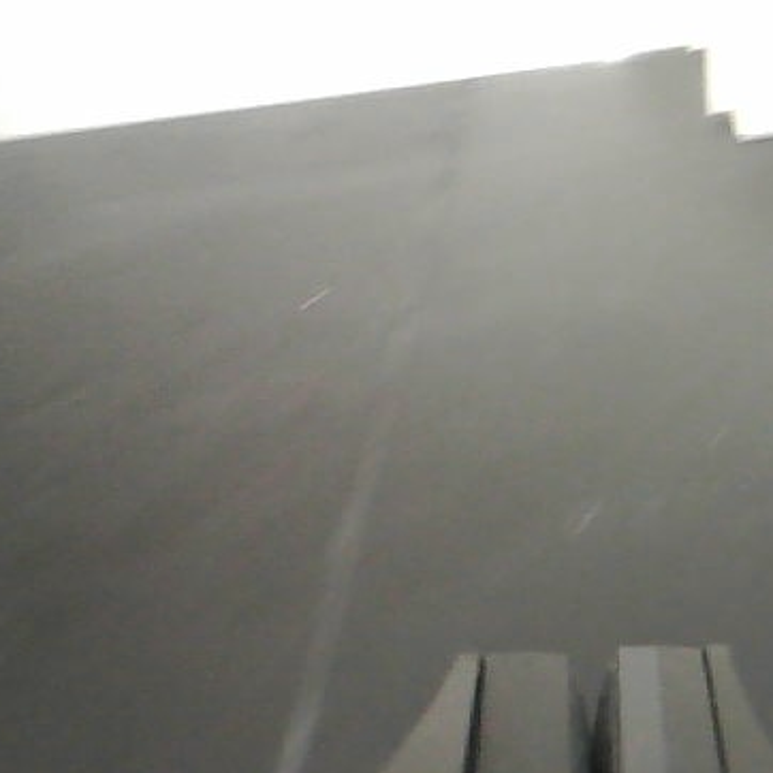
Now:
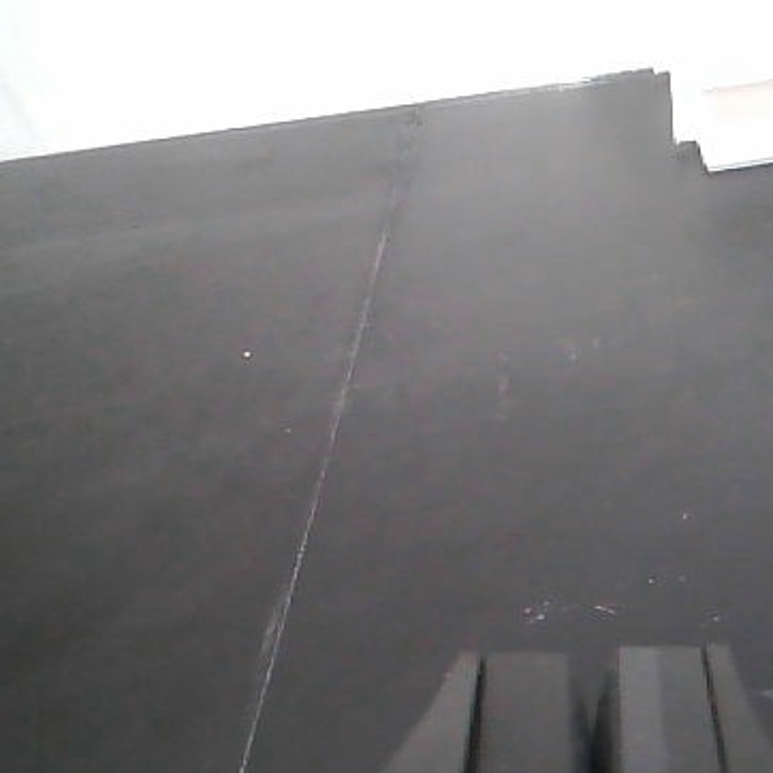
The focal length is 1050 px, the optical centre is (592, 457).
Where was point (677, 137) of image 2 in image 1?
[712, 109]
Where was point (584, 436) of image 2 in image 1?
[624, 372]
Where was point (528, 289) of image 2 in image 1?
[571, 245]
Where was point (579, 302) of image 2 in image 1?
[619, 256]
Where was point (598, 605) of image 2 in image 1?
[638, 512]
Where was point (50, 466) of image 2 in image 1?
[134, 398]
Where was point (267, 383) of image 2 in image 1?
[330, 327]
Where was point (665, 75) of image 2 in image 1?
[700, 52]
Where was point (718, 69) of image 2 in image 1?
[752, 39]
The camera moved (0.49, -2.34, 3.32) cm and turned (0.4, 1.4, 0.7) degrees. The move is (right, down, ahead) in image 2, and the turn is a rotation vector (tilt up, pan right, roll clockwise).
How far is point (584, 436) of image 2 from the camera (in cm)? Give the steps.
Match in image 1: (624, 372)
Lens distortion: small
Corrected for the turn = (624, 372) rotated by (-0.4, -1.4, -0.7) degrees = (597, 379)
Parallax in y = 379 - 436 = -57 px
Pixels from centre = 379 - 457 = -78 px
Depth = (focal length · move down - pixels from centre · move ahead) / parallax = (1050 · (-2.34) - (-78) · 3.32) / (-57) = (-2457 - (-258.96)) / (-57) = -2198.04 / (-57) = 38.6 cm
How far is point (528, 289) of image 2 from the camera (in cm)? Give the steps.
Match in image 1: (571, 245)
Lens distortion: small
Corrected for the turn = (571, 245) rotated by (-0.4, -1.4, -0.7) degrees = (543, 253)
Parallax in y = 253 - 289 = -36 px
Pixels from centre = 253 - 457 = -204 px
Depth = (focal length · move down - pixels from centre · move ahead) / parallax = (1050 · (-2.34) - (-204) · 3.32) / (-36) = (-2457 - (-677.28)) / (-36) = -1779.72 / (-36) = 49.4 cm
